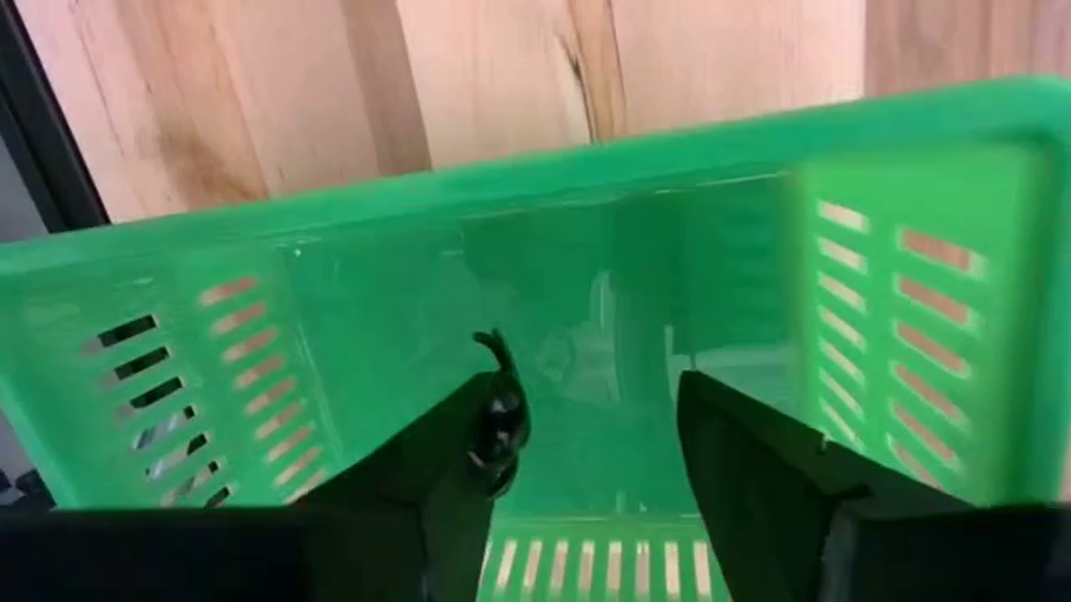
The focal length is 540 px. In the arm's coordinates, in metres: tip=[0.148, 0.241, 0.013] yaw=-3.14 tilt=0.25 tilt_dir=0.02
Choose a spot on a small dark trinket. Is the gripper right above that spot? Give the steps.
Small dark trinket: at (496, 417)
Spot straight below the gripper: (611, 351)
Error right in the picture ≈ -0.014 m
Error up in the picture ≈ 0.004 m
Picture right, in the arm's axes = (cos(yaw), sin(yaw)) = (cos(-3.14), sin(-3.14)) = (-1.000, -0.002)
Picture up, in the arm's axes = (-sin(yaw), cos(yaw)) = (0.002, -1.000)
Move = error right · picture right + error up · picture up = -0.014 · (-1.000, -0.002) + 0.004 · (0.002, -1.000) = (0.014, -0.004) m
Target = tip + move = (0.148, 0.241) + (0.014, -0.004) = (0.162, 0.237) m
Length of the move = √(0.014² + (-0.004)²) = 0.015 m
Lined up (within 0.02 m)? 0.015 < 0.02, so yes
